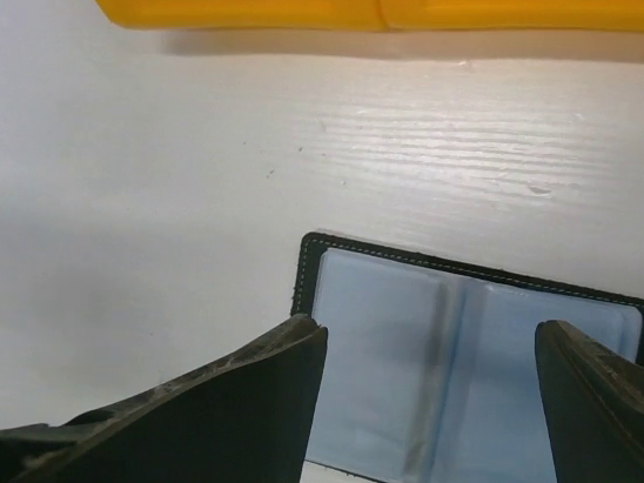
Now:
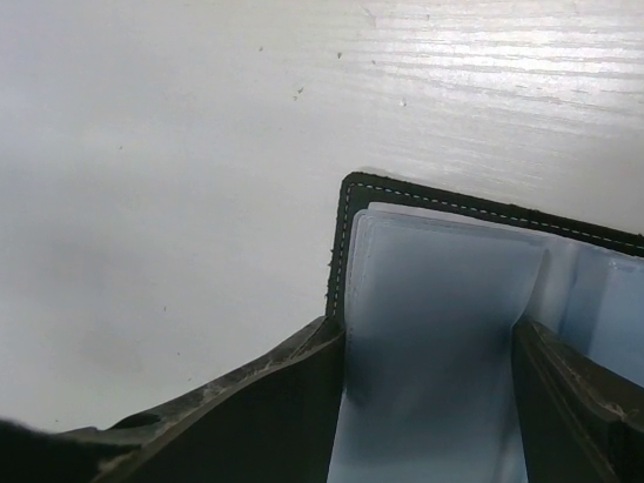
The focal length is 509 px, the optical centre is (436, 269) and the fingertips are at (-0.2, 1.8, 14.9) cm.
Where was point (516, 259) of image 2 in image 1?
[424, 289]
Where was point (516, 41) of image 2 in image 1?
[417, 145]
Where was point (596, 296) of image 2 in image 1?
[479, 311]
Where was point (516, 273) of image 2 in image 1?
[425, 298]
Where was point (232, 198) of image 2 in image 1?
[216, 249]
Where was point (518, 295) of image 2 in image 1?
[427, 313]
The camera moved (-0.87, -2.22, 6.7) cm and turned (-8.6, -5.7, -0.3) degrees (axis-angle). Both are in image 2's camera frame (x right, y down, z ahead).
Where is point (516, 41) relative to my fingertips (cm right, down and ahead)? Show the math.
In image 1: (417, 145)
Lens distortion: small
Corrected for the turn = (417, 145) rotated by (8.6, 5.7, 0.3) degrees = (469, 60)
Parallax in x = 469 - 516 = -47 px
Pixels from centre = 469 - 436 = 33 px
Depth = (focal length * move right - pixels from centre * move ahead) / parallax = (509 * (-0.87) - 33 * 6.7) / (-47) = (-442.83 - 221.1) / (-47) = -663.93 / (-47) = 14.1 cm
Right of the camera = (x - centre x) * depth / focal length = (516 - 436) * 14.1 / 509 = 2.2 cm
Down from the camera = (y - centre y) * depth / focal length = (41 - 269) * 14.1 / 509 = -6.3 cm
From the fingertips = (right, down, depth) - fingertips = (2.2, -6.3, 14.1) - (-0.2, 1.8, 14.9) = (2.4, -8.1, -0.8) cm
Between the fingers? no
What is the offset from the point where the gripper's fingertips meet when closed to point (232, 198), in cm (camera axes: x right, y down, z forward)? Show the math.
In image 1: (216, 249)
Lens distortion: small
Corrected for the turn = (216, 249) rotated by (8.6, 5.7, 0.3) degrees = (271, 173)
Parallax in x = 271 - 232 = 39 px
Pixels from centre = 271 - 436 = -165 px
Depth = (focal length * move right - pixels from centre * move ahead) / parallax = (509 * (-0.87) - (-165) * 6.7) / 39 = (-442.83 - (-1105.5)) / 39 = 662.67 / 39 = 17.0 cm
Right of the camera = (x - centre x) * depth / focal length = (232 - 436) * 17.0 / 509 = -6.8 cm
Down from the camera = (y - centre y) * depth / focal length = (198 - 269) * 17.0 / 509 = -2.4 cm
From the fingertips = (right, down, depth) - fingertips = (-6.8, -2.4, 17.0) - (-0.2, 1.8, 14.9) = (-6.6, -4.2, 2.1) cm
Between the fingers? no
